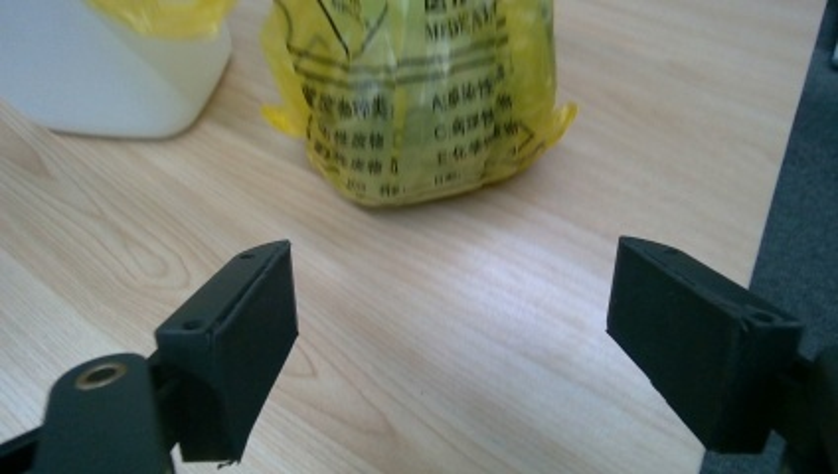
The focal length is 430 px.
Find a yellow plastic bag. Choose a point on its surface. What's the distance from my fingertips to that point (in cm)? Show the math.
Where the fingertips would meet: at (451, 270), depth ≈ 11.2 cm
Yellow plastic bag: at (418, 79), depth ≈ 16.2 cm
Forward = object depth − fingertip depth = 16.2 − 11.2 = 5.0 cm
Right of the fingertips ≈ -0.9 cm
Down from the fingertips ≈ -6.8 cm
Straight-line distance = √(forward² + right² + down²) = √(5.0² + (-0.9)² + (-6.8)²) = 8.5 cm
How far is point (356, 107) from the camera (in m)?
0.166
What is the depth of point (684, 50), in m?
0.289
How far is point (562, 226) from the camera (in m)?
0.214
